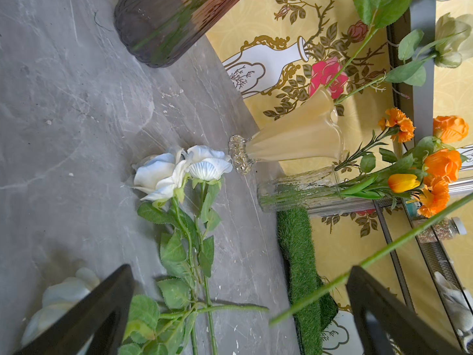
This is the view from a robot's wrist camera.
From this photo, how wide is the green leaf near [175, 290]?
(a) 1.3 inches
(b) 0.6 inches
(a)
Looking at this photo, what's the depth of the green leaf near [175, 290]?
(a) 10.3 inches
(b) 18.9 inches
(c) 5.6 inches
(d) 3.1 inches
(a)
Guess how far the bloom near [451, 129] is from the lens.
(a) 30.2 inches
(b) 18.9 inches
(b)
